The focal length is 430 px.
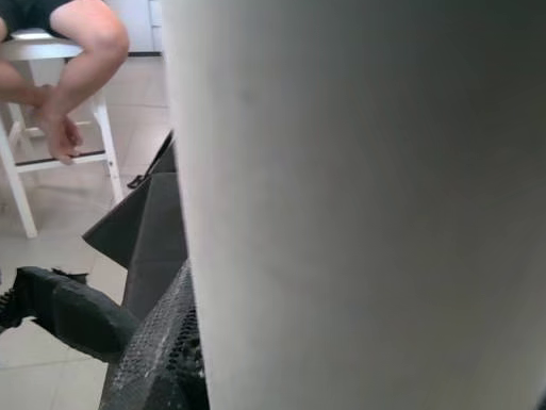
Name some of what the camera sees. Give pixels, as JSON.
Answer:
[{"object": "person", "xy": [35, 17]}]

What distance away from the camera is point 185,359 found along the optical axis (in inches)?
2.63

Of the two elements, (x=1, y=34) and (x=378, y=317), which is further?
(x=1, y=34)

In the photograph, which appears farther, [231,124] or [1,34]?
[1,34]

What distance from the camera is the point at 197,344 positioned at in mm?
68

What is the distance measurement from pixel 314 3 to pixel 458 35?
0.048ft

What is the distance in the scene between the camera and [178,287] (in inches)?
3.14

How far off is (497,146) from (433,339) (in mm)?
26

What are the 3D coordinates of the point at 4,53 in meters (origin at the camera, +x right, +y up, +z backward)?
(-0.629, 0.355, -1.008)

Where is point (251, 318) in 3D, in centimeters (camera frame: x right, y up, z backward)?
(-0.3, -1.6, -6.1)

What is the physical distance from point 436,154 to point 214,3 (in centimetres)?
2.9

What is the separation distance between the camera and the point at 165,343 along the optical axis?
68 mm

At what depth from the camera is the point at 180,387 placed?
6.5 cm

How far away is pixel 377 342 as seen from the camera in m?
0.056

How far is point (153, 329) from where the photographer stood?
2.75 inches

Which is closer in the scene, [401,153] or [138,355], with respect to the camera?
[401,153]

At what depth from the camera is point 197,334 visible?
0.069 metres

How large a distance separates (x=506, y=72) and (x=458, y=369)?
0.124ft
